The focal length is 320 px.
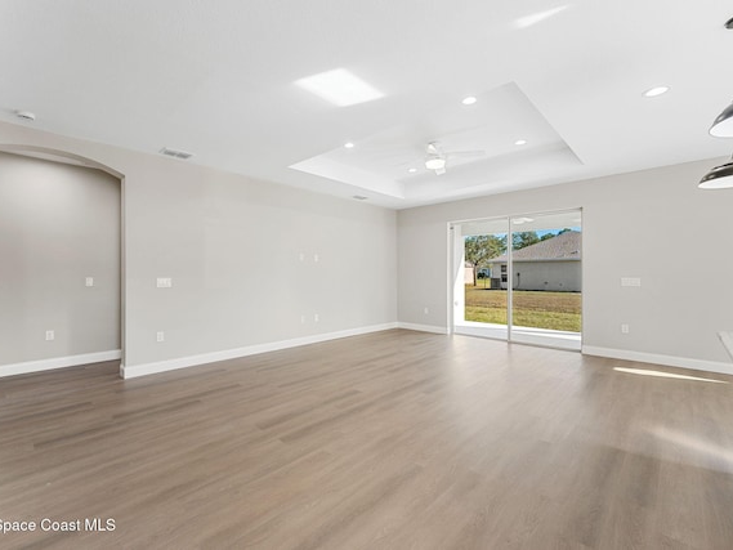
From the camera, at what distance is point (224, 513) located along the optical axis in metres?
1.74

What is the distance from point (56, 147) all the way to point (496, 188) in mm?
6318

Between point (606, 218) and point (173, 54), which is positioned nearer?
point (173, 54)

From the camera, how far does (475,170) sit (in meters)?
5.92

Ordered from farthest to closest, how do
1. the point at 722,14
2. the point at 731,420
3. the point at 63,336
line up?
1. the point at 63,336
2. the point at 731,420
3. the point at 722,14

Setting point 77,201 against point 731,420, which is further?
point 77,201

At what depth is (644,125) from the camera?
3.54 metres

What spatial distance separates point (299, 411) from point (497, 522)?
1884 mm

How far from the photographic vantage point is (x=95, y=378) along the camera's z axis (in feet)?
12.9

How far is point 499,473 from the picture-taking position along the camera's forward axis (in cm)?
217

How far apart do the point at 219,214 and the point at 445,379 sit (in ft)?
13.0

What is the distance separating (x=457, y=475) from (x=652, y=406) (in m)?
2.51

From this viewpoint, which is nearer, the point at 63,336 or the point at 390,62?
the point at 390,62

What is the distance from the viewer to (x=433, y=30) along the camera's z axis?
6.80 ft

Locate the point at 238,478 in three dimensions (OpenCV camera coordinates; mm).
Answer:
(-823, 1303, 2046)

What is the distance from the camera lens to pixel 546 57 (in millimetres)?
2365

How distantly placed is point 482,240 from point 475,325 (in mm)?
2021

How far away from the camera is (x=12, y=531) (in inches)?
61.7

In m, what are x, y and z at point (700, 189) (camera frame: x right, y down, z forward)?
(4.47, -1.15, 4.57)

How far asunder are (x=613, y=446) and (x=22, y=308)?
21.7 ft

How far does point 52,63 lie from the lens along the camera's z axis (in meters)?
2.30

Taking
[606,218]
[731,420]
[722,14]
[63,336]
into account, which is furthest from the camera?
[606,218]

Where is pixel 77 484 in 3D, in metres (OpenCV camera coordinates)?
(-1.80, 1.30, 1.94)
